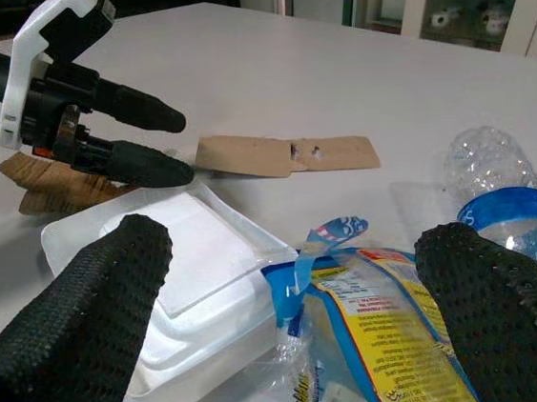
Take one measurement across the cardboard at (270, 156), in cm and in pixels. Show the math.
Physical size ~ 15.4 cm
Endpoints: (196, 156), (377, 156)
Size in the image = 377 - 196 = 181 px
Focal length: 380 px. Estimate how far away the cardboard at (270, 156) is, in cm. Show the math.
Distance = focal length * physical size / size in the image = 380 * 15.4 / 181 = 32.3 cm
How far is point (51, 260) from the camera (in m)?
0.223
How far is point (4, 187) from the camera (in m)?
0.315
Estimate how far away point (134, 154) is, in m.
0.245
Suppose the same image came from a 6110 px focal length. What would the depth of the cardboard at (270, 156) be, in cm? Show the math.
Distance = focal length * physical size / size in the image = 6110 * 15.4 / 181 = 519.9 cm
